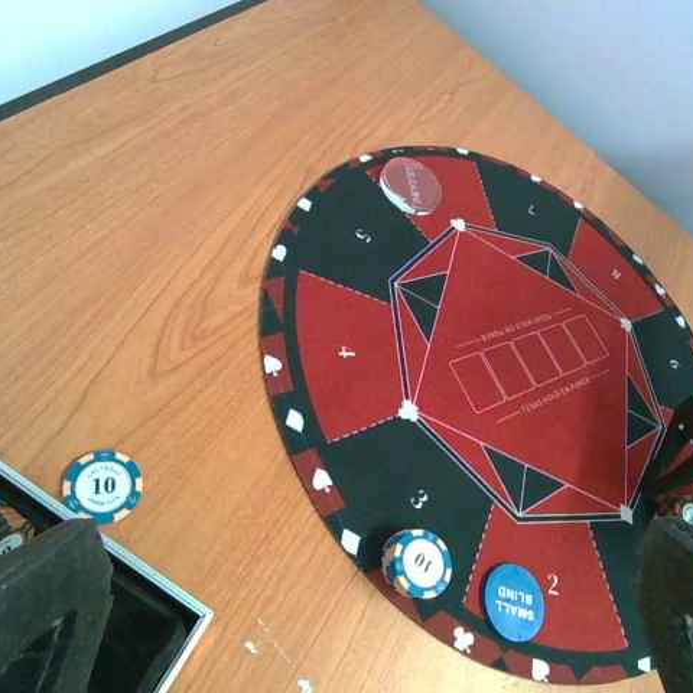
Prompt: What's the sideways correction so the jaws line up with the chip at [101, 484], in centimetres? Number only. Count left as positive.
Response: +14.5

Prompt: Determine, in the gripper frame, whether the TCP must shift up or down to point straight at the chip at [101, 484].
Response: down

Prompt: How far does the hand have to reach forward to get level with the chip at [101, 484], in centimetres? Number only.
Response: 17.3

